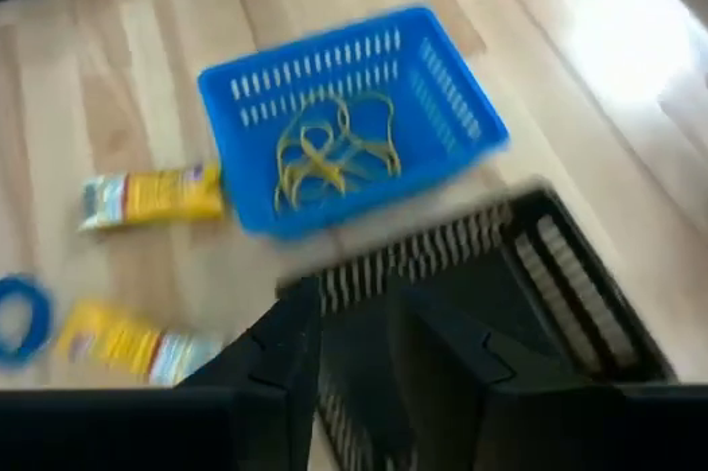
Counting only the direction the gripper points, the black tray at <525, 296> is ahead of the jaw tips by 13.0 cm.
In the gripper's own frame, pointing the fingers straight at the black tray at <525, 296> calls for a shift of 11.0 cm to the right and 7.4 cm down.
